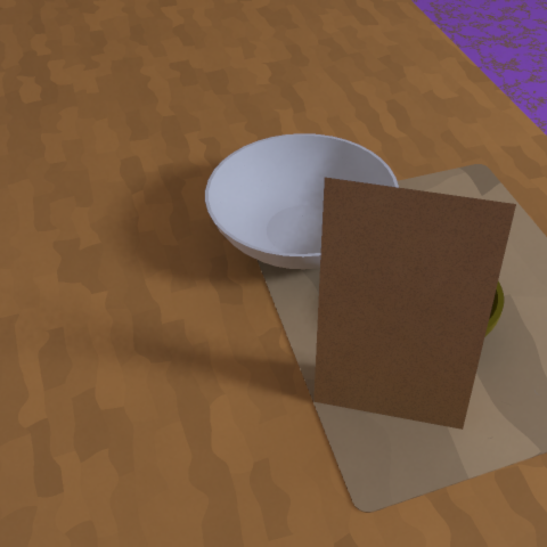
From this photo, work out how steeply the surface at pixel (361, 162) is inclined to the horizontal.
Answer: ~66 deg
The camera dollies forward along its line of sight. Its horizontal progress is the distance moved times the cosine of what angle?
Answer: ~46 deg
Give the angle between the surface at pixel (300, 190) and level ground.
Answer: ~32 deg
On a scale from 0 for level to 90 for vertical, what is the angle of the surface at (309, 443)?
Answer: ~0 deg
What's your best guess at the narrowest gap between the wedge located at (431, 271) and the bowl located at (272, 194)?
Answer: ~7 cm
